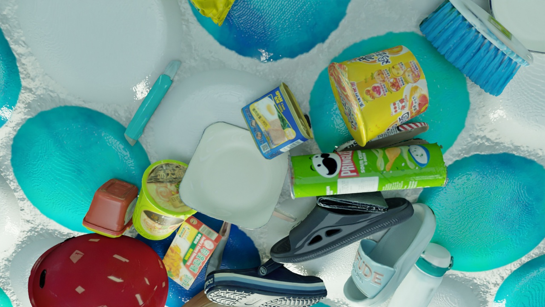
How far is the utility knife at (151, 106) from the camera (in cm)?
67.4
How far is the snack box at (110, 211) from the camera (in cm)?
71.7
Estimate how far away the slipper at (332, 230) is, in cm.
70.8
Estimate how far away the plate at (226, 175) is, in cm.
67.0
